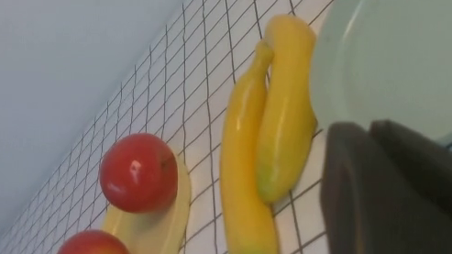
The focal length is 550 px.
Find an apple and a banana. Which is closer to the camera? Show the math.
Apple: pixel (92, 249), depth ≈ 54.3 cm
Banana: pixel (288, 126), depth ≈ 41.8 cm
Comparison: 41.8 < 54.3
Closer: banana
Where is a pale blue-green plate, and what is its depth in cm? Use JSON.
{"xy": [381, 63], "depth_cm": 39.5}
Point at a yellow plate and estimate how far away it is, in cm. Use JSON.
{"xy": [153, 236], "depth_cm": 56.8}
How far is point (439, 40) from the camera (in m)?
0.358
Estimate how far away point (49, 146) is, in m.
1.018
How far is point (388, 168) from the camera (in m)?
0.092
